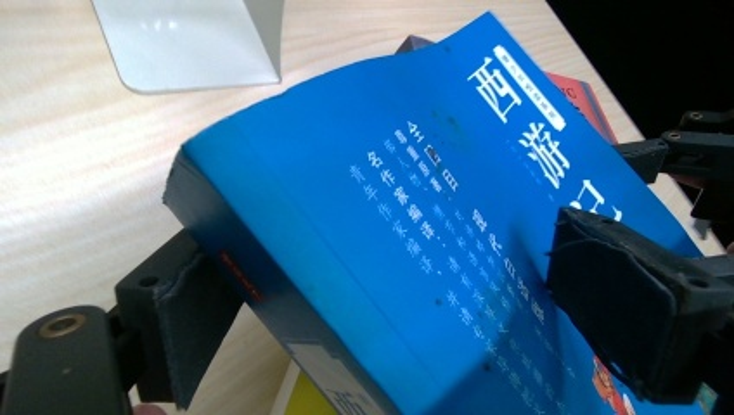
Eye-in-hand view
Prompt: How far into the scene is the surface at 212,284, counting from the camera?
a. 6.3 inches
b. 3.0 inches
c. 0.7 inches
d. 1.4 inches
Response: b

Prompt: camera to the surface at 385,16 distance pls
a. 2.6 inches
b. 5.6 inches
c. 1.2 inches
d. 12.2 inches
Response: d

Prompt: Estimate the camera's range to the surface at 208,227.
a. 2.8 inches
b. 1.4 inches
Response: a

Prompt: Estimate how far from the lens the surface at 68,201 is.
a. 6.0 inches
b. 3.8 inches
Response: a

